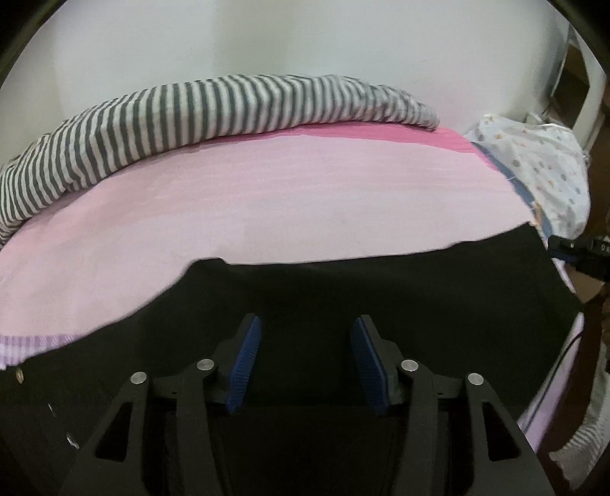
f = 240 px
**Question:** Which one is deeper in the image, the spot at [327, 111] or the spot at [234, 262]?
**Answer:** The spot at [327, 111].

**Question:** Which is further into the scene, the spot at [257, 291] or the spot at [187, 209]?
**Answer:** The spot at [187, 209].

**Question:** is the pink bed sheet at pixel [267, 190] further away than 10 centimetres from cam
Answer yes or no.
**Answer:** Yes.

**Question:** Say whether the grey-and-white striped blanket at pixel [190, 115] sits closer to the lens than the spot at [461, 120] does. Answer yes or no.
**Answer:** Yes.

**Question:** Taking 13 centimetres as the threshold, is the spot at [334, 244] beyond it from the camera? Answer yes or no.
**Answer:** Yes.

